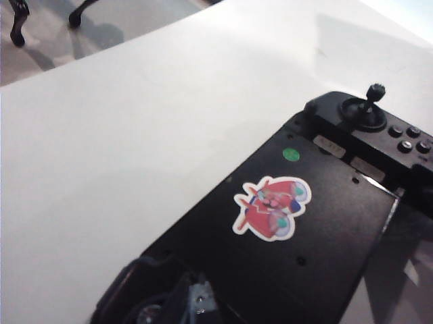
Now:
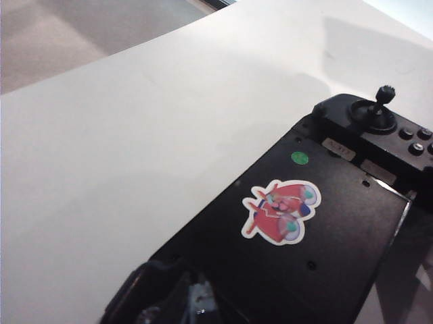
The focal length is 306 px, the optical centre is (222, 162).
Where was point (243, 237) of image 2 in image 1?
[234, 234]
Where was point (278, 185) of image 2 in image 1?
[269, 182]
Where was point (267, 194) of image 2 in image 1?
[258, 190]
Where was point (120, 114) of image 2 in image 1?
[111, 110]
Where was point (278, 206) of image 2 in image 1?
[269, 203]
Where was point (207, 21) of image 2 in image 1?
[201, 17]
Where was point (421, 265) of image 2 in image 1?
[409, 260]
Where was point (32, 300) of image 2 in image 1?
[23, 295]
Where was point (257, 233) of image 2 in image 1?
[248, 230]
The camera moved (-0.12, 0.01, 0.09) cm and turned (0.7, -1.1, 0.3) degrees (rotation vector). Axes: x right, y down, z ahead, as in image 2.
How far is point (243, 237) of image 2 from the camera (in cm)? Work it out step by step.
In image 1: (234, 234)
Lens distortion: small
Corrected for the turn = (234, 234) rotated by (-0.7, 1.1, -0.3) degrees = (240, 238)
Parallax in x = 240 - 243 = -3 px, too small to triangulate
Depth by eye: about 14.5 cm
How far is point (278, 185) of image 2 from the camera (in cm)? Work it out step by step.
In image 1: (269, 182)
Lens distortion: small
Corrected for the turn = (269, 182) rotated by (-0.7, 1.1, -0.3) degrees = (275, 186)
Parallax in x = 275 - 278 = -3 px, too small to triangulate
Depth by eye: about 16.9 cm
